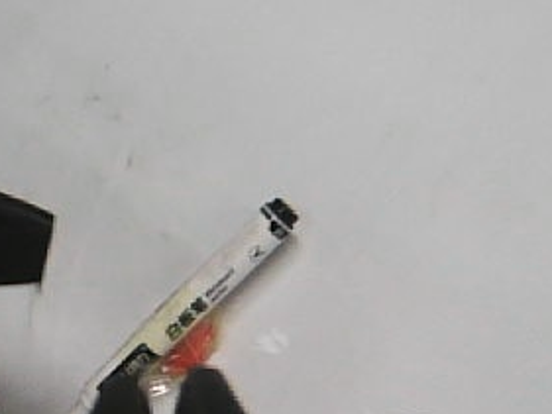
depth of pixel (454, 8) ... 39.5 cm
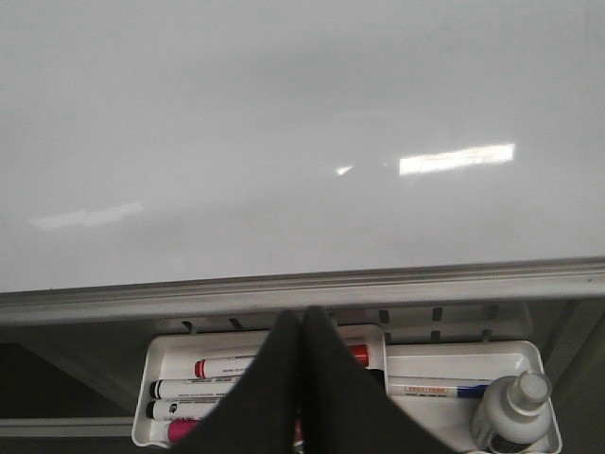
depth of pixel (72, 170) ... 24.6 cm
